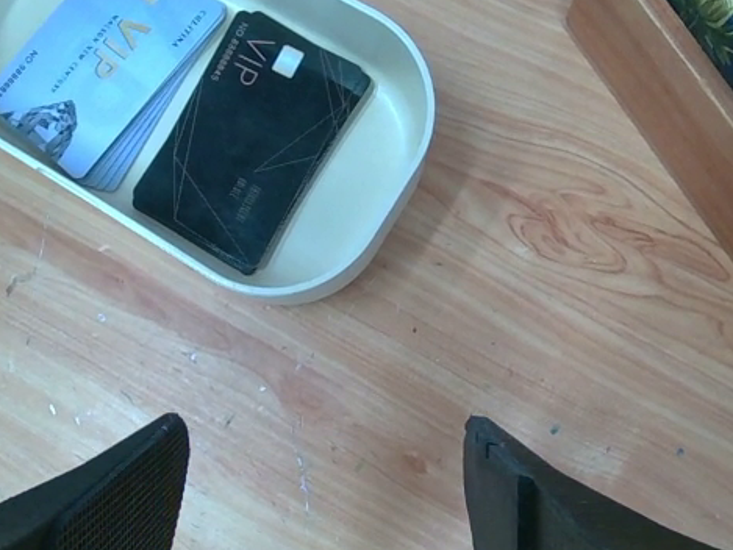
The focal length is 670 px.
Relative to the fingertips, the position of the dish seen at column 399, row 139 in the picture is higher.
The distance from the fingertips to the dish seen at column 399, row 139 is 0.142 metres.
